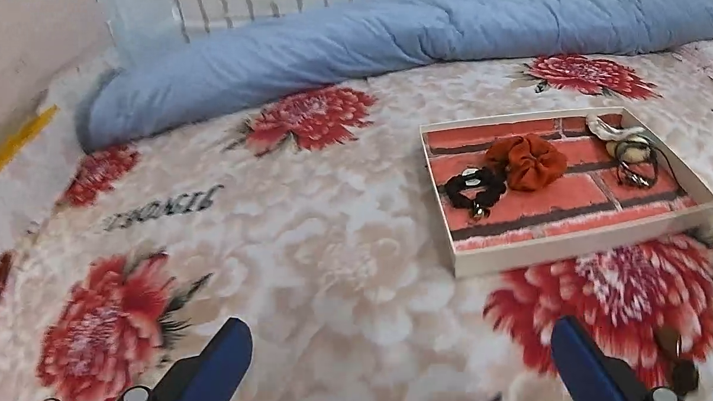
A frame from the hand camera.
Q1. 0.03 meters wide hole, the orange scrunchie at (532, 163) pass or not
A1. no

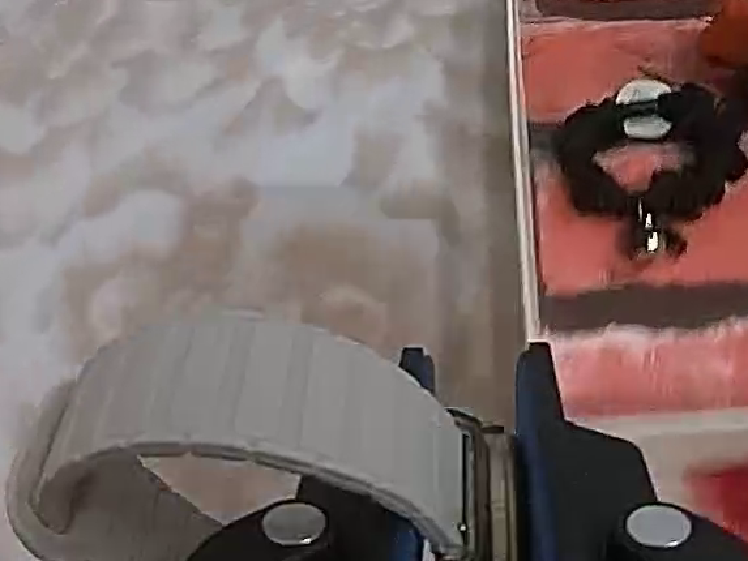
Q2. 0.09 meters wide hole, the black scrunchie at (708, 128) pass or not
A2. yes

